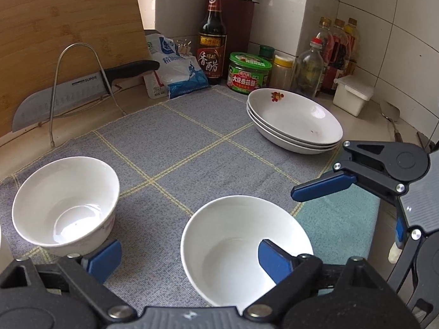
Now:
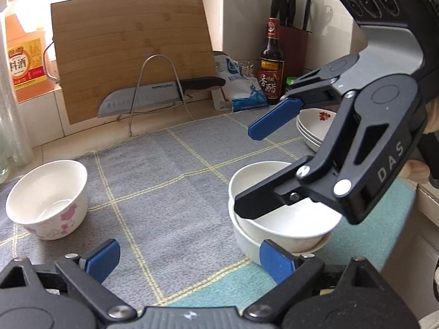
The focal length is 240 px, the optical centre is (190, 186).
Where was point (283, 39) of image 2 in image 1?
[225, 11]
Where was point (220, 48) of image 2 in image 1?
[153, 26]
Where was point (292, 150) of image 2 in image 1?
[243, 142]
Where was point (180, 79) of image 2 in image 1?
[106, 69]
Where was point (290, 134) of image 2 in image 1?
[238, 121]
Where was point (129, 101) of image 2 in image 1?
[47, 105]
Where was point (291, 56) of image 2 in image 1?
[235, 29]
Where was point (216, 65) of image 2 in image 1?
[148, 46]
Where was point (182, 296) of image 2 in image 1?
out of view
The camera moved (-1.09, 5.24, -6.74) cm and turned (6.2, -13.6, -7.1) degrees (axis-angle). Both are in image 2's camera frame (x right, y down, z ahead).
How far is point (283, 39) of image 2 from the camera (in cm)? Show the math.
Same point in image 1: (225, 11)
Lens distortion: too large to triangulate
Depth by eye ~ 53.3 cm
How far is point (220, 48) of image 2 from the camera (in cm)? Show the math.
Same point in image 1: (153, 26)
Lens distortion: too large to triangulate
Depth by eye ~ 57.8 cm
